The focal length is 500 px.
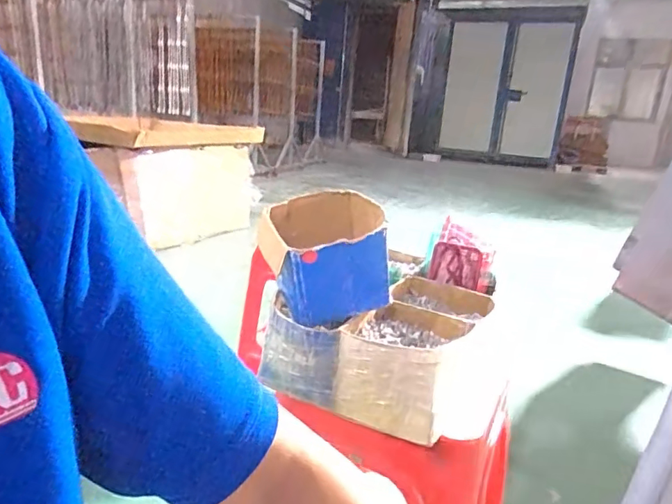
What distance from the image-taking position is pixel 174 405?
25.1cm

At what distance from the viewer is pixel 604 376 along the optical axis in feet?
5.50

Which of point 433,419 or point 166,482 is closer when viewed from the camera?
point 166,482

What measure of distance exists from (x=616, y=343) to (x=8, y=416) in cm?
249.5

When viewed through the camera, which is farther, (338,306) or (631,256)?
(631,256)

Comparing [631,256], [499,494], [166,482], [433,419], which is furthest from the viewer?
[631,256]

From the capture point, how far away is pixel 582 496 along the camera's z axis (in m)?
1.13

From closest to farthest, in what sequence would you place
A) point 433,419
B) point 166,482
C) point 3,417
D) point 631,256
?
point 3,417 < point 166,482 < point 433,419 < point 631,256

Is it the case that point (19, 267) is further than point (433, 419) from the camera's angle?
No

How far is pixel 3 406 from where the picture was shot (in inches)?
7.11

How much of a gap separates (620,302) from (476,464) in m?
1.91

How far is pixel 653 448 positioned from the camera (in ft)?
0.87

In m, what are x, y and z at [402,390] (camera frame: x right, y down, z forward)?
(0.076, 0.159, 0.577)

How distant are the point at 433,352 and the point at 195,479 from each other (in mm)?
361

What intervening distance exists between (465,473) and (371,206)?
1.177 feet

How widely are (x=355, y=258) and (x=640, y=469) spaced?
0.38 metres

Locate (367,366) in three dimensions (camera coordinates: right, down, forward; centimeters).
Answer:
(3.7, 13.4, 58.8)

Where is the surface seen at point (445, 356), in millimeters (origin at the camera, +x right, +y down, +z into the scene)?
(126, 120, 575)

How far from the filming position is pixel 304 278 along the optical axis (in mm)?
595

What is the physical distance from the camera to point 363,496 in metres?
0.27

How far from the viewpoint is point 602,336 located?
227.8cm

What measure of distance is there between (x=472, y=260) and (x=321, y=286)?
32.7 centimetres

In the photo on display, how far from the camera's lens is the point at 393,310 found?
0.70 meters
